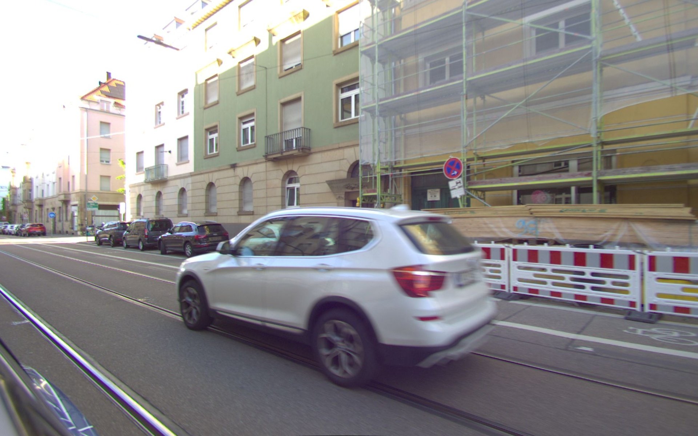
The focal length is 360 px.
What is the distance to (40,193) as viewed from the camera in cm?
5548

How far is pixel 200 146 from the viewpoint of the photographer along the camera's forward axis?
24051 mm

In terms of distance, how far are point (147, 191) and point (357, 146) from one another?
72.7 feet

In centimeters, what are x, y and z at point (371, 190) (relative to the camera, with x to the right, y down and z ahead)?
(110, -101, 1442)

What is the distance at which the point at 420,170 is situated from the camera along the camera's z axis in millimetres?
13243

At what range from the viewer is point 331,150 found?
16.1m

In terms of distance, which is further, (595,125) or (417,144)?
(417,144)

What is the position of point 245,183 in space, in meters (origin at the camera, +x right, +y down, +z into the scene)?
(-5.67, -1.88, 20.99)

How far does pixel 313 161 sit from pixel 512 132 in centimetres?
876

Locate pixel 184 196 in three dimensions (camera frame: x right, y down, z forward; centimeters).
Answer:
(-1141, -141, 2604)

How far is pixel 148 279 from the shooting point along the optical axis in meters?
10.4

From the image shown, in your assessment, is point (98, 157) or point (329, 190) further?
point (98, 157)

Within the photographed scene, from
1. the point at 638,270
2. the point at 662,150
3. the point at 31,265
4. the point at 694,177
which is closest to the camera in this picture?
the point at 638,270

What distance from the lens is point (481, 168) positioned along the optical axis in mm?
11666

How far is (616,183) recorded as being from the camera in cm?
888

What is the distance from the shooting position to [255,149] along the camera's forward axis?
787 inches

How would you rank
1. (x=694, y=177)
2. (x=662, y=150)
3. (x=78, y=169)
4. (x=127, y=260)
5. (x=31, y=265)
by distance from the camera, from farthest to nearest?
1. (x=78, y=169)
2. (x=127, y=260)
3. (x=31, y=265)
4. (x=662, y=150)
5. (x=694, y=177)

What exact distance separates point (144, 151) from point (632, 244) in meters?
32.9

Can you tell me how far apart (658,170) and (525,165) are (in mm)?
3550

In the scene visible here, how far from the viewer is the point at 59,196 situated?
1832 inches

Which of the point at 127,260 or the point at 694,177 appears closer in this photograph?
the point at 694,177

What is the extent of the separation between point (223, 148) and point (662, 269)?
2127 centimetres

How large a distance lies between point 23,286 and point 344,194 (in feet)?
34.8
